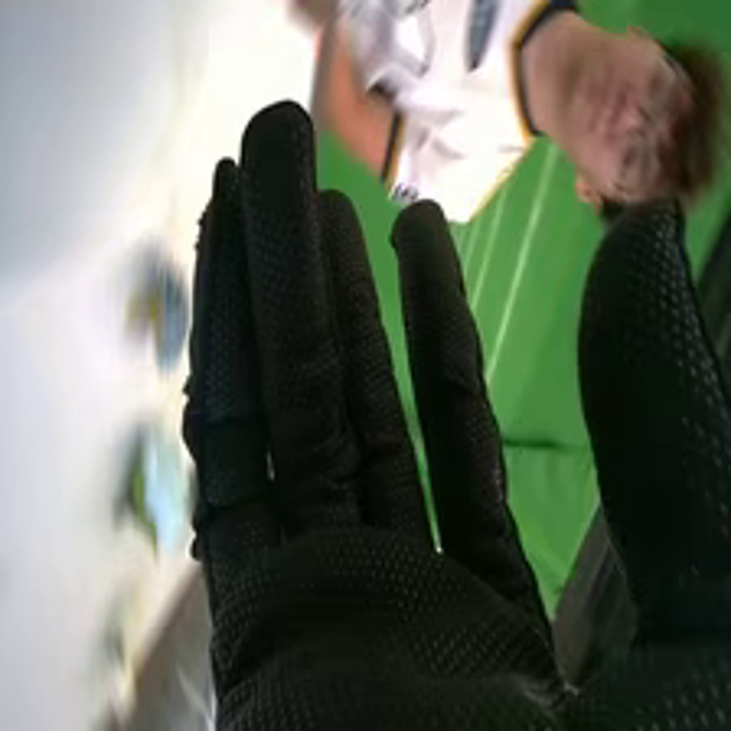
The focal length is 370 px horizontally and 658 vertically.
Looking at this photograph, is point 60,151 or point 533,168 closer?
point 60,151

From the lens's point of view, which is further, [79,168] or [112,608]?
[112,608]

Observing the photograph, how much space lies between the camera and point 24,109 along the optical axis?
125mm

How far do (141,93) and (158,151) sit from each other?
0.068 feet

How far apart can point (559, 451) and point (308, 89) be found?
1.216 metres

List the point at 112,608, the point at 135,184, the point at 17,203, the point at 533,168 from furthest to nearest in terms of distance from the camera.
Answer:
the point at 533,168, the point at 112,608, the point at 135,184, the point at 17,203

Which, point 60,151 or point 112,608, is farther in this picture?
point 112,608

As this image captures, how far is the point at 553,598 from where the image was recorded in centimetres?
137.1

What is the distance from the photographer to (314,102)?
402 millimetres

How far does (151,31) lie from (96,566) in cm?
16.9

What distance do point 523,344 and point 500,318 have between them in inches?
3.71

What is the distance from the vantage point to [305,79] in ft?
1.184

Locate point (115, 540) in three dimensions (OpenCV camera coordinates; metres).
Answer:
(-0.156, 0.062, 0.225)

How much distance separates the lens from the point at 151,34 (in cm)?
16.8

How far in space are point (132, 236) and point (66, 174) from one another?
4.0 centimetres

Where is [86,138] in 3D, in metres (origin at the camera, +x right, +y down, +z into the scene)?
(-0.115, -0.051, 0.148)

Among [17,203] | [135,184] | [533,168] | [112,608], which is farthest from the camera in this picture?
[533,168]

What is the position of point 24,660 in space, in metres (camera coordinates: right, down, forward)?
(-0.165, 0.080, 0.175)

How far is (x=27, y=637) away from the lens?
0.175 metres

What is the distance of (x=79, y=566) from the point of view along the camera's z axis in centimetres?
19.9

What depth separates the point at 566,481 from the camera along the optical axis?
1298mm

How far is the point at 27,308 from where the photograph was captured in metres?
0.140

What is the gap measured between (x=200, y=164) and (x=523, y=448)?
1.283 metres
